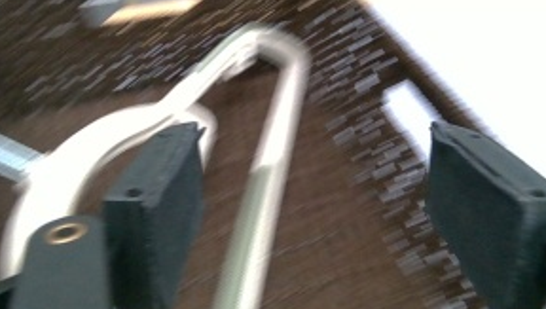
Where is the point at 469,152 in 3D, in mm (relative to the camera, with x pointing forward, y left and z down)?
(88, -42, 0)

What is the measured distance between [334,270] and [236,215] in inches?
2.91

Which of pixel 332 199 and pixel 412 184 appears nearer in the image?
pixel 412 184

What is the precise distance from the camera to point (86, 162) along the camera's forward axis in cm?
21.7

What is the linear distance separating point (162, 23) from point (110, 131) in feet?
0.41

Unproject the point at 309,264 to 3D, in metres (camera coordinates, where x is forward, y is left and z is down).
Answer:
(0.264, -0.023, 0.069)

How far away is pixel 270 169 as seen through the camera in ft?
1.00

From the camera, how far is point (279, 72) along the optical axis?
367 millimetres

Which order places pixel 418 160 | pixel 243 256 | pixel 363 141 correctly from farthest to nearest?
pixel 363 141 → pixel 243 256 → pixel 418 160

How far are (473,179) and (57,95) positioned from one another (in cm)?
32.9

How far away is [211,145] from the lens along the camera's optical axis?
1.043ft

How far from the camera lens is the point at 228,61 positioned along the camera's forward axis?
0.32m

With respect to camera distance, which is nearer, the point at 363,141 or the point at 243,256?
the point at 243,256

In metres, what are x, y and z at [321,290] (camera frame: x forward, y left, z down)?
(0.254, -0.029, 0.082)

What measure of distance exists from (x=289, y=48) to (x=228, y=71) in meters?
0.06

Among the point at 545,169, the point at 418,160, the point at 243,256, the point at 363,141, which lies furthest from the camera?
the point at 545,169

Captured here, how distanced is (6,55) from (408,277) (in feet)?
1.03

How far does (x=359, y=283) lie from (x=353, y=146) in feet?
0.32

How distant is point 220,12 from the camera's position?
327mm

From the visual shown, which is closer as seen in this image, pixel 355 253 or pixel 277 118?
pixel 355 253

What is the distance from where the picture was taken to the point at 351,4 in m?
0.26

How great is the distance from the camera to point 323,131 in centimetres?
33.0

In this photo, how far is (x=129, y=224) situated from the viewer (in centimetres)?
7.2
